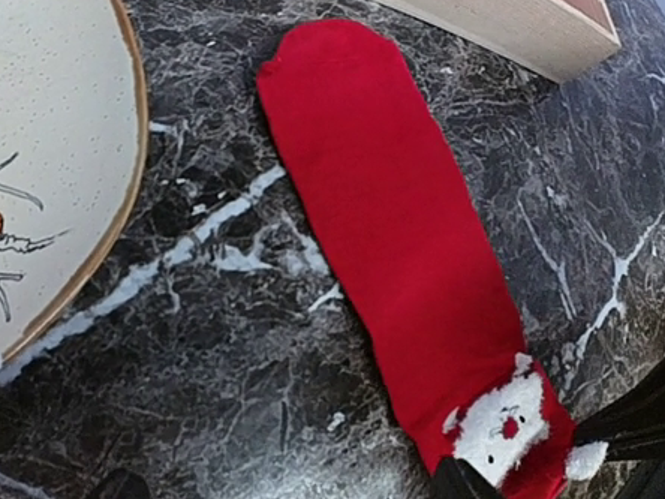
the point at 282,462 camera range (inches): 6
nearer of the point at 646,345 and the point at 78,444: point at 78,444
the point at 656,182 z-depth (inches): 14
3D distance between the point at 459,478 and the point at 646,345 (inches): 11
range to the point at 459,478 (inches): 3
